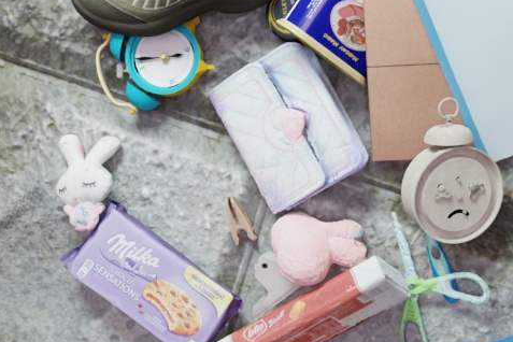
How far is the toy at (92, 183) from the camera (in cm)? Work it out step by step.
Edge pixels: (79, 138), (75, 229)
Actual size ≈ 10.5 cm
Apparent size = √((79 - 75)² + (229 - 138)²) = 91 px
Focal length ≈ 990 px
Depth = focal length · actual size / apparent size = 990 · 10.5 / 91 = 114.2 cm
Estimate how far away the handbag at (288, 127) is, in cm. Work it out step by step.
Edge pixels: (251, 62), (322, 191)
Actual size ≈ 16.2 cm
Apparent size = √((322 - 251)² + (191 - 62)²) = 147 px
Depth = focal length · actual size / apparent size = 990 · 16.2 / 147 = 109.1 cm
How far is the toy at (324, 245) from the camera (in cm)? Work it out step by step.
Edge pixels: (271, 249), (366, 249)
Actual size ≈ 10.4 cm
Apparent size = 366 - 271 = 95 px
Depth = focal length · actual size / apparent size = 990 · 10.4 / 95 = 108.4 cm
